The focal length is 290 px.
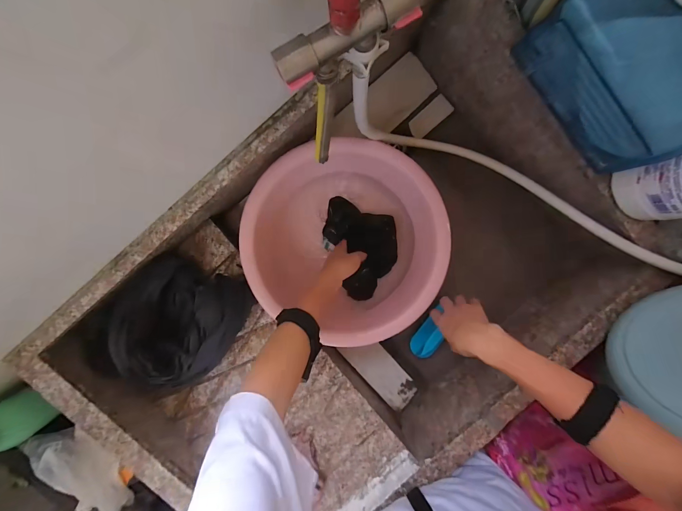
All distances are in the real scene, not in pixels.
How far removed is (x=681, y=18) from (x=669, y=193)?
0.623 feet

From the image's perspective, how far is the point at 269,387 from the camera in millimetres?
304

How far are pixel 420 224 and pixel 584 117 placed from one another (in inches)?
10.38

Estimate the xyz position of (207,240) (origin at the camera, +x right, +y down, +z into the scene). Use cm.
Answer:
(-23.9, -2.7, 52.6)

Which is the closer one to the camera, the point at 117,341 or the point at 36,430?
the point at 117,341

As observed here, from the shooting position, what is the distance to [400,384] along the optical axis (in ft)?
2.059

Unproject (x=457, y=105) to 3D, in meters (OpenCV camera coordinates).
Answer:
(0.229, -0.296, 0.581)

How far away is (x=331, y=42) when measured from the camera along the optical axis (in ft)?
0.730

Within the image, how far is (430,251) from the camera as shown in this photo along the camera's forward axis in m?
0.528

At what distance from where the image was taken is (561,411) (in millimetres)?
326

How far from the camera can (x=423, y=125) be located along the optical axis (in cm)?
59.8

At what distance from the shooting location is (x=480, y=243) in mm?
652

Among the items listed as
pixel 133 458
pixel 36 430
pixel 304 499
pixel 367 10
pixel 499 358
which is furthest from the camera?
pixel 36 430

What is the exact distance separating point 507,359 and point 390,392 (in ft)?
1.080

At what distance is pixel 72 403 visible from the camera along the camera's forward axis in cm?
41.6

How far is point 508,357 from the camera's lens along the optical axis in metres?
0.360

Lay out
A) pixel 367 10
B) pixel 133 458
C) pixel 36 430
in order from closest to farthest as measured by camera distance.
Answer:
1. pixel 367 10
2. pixel 133 458
3. pixel 36 430

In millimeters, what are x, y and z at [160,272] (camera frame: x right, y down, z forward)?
(-298, 28, 486)

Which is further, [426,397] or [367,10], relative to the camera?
[426,397]

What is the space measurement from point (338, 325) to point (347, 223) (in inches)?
7.95

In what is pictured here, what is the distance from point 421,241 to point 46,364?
60.2 centimetres

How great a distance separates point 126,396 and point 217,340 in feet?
0.605
